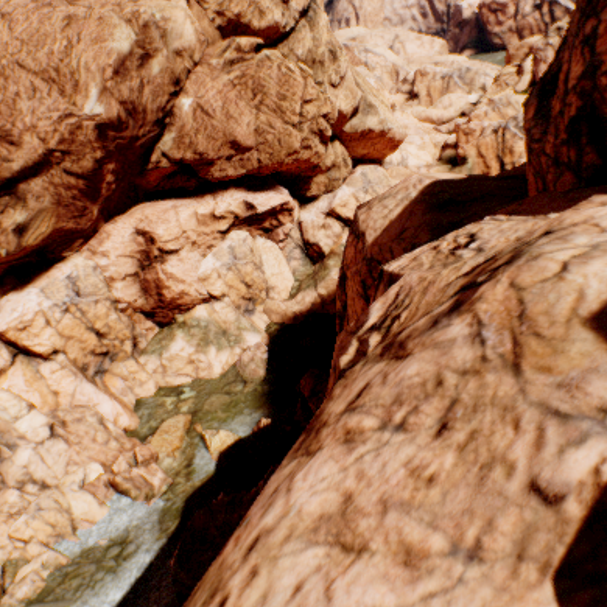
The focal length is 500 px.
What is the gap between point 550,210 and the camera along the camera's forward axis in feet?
36.3

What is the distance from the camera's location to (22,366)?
3171cm

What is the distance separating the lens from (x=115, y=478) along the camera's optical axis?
27.2 metres

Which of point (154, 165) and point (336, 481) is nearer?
point (336, 481)

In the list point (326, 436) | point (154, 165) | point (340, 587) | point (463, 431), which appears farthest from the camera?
point (154, 165)

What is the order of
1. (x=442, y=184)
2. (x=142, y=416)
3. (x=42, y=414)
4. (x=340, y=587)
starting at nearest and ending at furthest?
(x=340, y=587)
(x=442, y=184)
(x=42, y=414)
(x=142, y=416)

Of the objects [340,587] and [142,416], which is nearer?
[340,587]

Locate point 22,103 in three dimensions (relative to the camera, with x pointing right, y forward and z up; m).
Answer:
(-14.90, 26.20, 10.76)

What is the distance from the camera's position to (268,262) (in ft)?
139

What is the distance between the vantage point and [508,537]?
471 cm

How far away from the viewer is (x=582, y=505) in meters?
4.50

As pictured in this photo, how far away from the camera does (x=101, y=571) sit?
2327cm

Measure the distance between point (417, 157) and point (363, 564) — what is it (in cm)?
5134

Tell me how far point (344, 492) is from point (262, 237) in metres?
37.8

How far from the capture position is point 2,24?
1029 inches

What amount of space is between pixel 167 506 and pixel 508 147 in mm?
40604

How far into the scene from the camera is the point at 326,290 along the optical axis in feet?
134

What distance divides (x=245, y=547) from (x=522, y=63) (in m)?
65.3

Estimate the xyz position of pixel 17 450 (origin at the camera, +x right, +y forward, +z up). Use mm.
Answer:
(-14408, 27087, -7247)

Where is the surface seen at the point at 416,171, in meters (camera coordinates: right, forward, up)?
(12.07, 51.07, 14.12)

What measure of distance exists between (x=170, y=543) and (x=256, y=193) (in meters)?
26.1

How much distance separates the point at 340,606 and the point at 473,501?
1624mm
